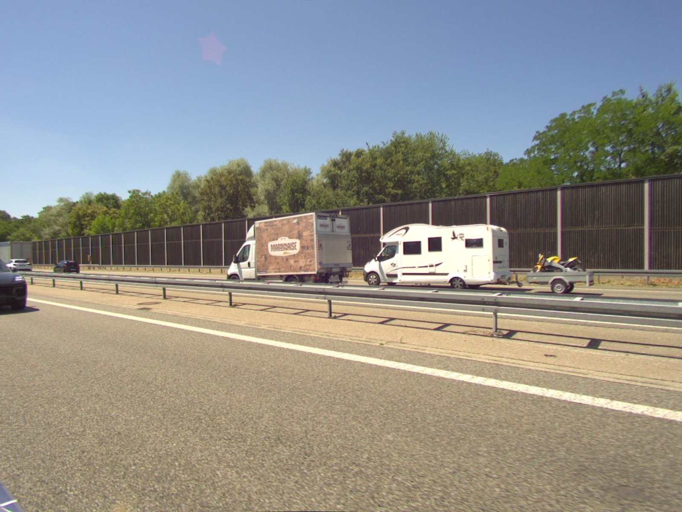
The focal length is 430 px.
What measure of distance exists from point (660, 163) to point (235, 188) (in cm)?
3671

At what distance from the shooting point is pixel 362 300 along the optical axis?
9500 millimetres

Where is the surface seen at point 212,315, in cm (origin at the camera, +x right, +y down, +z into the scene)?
(-344, 154, 1116)

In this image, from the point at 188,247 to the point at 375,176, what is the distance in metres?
23.2

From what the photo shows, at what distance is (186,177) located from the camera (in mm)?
74023

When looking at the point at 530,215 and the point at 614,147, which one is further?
the point at 614,147

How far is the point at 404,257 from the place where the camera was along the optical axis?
1403 cm

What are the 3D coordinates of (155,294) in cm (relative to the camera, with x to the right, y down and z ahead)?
(-797, 162, 1775)

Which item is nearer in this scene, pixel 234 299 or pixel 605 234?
pixel 234 299

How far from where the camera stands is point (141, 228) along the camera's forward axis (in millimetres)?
58772

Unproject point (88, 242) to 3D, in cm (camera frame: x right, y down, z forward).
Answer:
(-4166, -210, 6727)

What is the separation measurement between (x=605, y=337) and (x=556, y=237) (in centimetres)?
952

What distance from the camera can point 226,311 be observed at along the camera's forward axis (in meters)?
12.2

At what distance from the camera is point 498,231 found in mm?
17658

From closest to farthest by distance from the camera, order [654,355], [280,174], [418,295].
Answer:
1. [654,355]
2. [418,295]
3. [280,174]

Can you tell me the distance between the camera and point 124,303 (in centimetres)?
1457

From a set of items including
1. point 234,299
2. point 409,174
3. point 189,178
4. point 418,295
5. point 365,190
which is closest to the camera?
point 418,295

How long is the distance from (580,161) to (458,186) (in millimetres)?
21792

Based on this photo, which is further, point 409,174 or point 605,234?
point 409,174

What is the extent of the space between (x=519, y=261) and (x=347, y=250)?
736 centimetres

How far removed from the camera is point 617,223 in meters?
24.0

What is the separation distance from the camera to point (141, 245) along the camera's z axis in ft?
184

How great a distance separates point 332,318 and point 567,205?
66.4 ft
